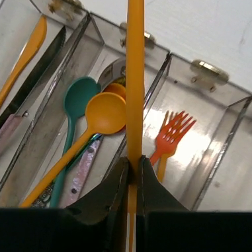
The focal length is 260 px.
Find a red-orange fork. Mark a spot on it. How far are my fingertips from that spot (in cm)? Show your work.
Where the fingertips would meet: at (135, 164), depth ≈ 14.9 cm
Red-orange fork: at (165, 145), depth ≈ 27.1 cm
Forward = object depth − fingertip depth = 27.1 − 14.9 = 12.2 cm
Right of the fingertips ≈ 2.6 cm
Down from the fingertips ≈ -0.7 cm
Total distance = √(forward² + right² + down²) = √(12.2² + 2.6² + (-0.7)²) = 12.5 cm
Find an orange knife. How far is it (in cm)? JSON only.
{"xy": [7, 85], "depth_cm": 28.2}
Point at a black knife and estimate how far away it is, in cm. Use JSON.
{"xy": [14, 105], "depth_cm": 27.9}
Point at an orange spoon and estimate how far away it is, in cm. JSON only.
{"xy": [103, 115], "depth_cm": 25.4}
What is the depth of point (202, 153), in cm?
28.1
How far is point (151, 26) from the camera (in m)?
0.29
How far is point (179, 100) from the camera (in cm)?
28.4
